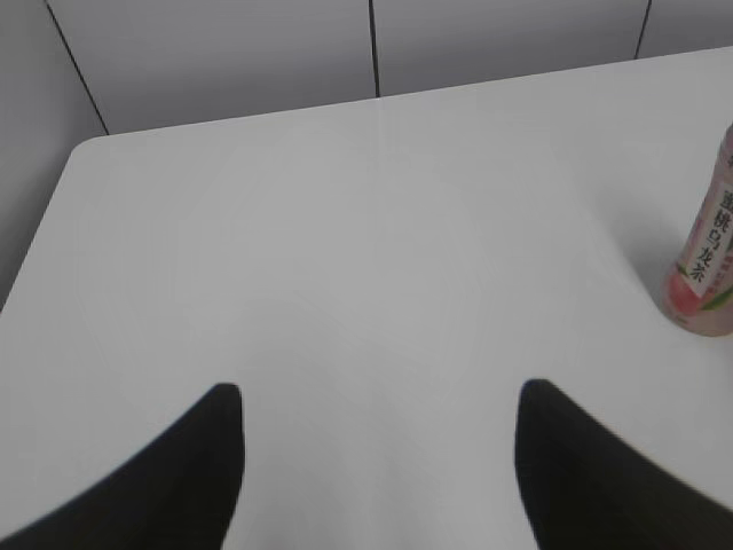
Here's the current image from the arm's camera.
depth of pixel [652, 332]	45cm
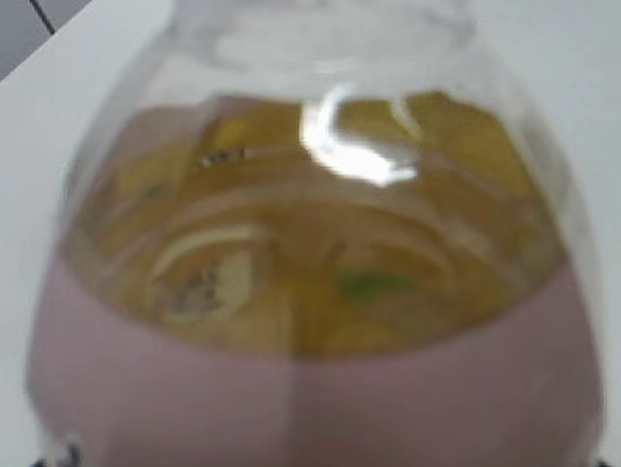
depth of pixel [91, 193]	38cm
